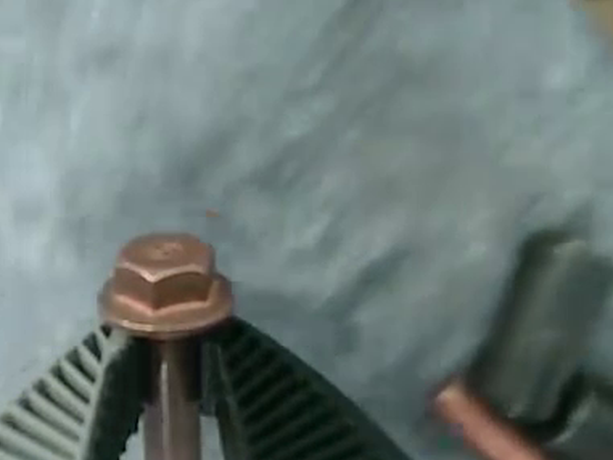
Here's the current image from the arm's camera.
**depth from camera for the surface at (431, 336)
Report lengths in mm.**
137 mm.

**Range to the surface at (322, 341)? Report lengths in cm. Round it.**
13 cm.

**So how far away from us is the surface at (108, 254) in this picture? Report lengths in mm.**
123 mm.

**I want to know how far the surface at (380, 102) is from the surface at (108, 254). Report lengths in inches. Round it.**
2 in.

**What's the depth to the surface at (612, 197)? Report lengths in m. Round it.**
0.14 m.

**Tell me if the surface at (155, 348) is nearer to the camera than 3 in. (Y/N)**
N.

